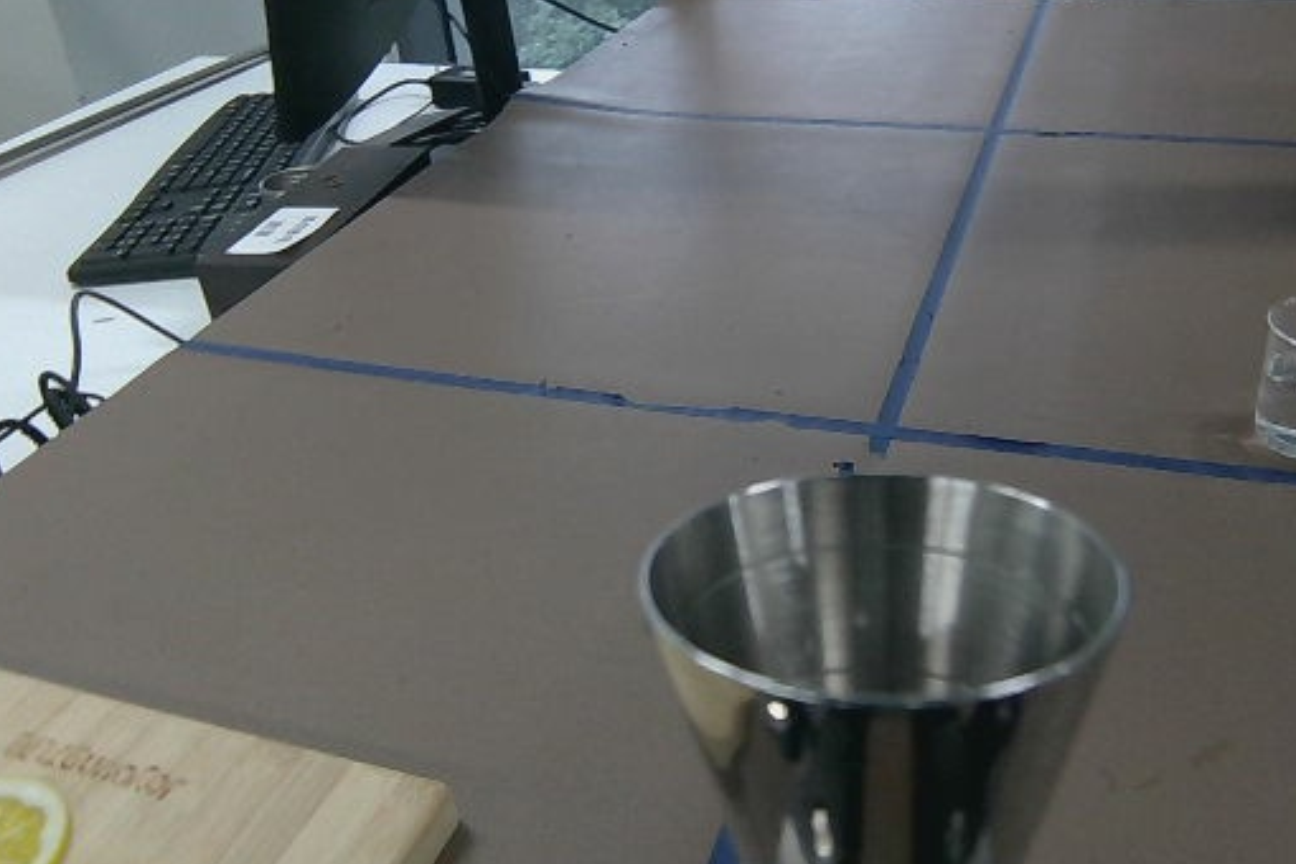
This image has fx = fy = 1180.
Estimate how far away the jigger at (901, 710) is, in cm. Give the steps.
Real size ≈ 6.7 cm
Edge pixels: (684, 710), (1083, 710)
Apparent size = 1083 − 684 = 399 px
Distance from the camera = focal length × real size ÷ apparent size = 1180 × 6.7 ÷ 399 = 19.8 cm
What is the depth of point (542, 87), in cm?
102.5
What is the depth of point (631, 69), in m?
1.056
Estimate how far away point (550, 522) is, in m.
0.506
